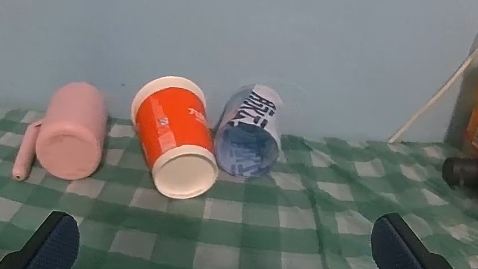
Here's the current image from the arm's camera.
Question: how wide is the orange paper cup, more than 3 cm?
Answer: yes

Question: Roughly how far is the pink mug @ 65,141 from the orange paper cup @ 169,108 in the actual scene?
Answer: 11.0 cm

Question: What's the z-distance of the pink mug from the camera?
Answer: 31.6 cm

